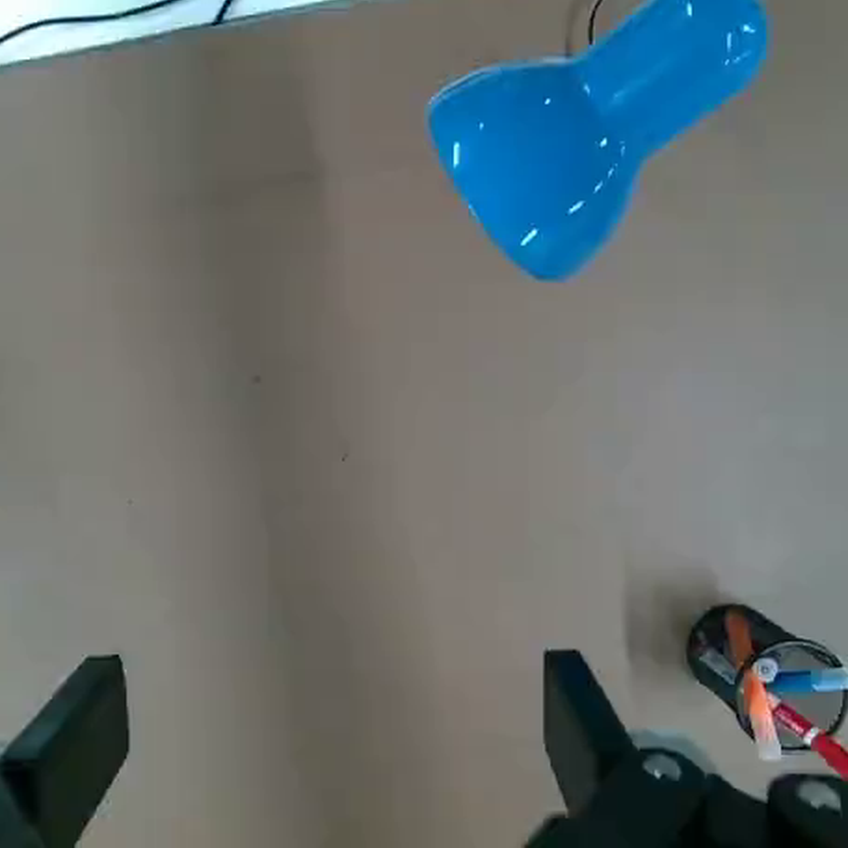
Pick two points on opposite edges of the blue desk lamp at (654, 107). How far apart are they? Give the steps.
Real span ≈ 12.9 cm
Endpoints: (468, 201), (764, 53)
Apparent span = √((764 − 468)² + (201 − 53)²) = 331 px
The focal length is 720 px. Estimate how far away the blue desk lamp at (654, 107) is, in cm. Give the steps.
Distance = focal length × real span / apparent span = 720 × 12.9 / 331 = 28.1 cm
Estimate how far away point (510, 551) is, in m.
0.63
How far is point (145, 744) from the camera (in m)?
0.64
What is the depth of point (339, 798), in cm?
64.3
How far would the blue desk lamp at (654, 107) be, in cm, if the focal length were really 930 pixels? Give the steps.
Distance = focal length × real span / apparent span = 930 × 12.9 / 331 = 36.2 cm
